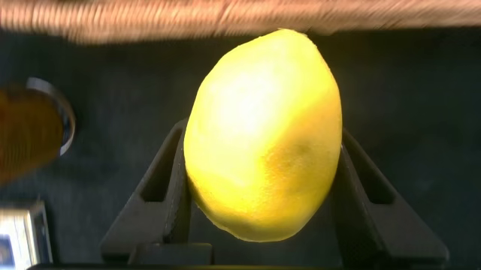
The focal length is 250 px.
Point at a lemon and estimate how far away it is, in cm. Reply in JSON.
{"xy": [262, 135], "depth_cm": 8.0}
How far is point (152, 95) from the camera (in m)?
0.20
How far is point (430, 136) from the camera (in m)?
0.21
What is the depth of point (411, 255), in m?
0.07
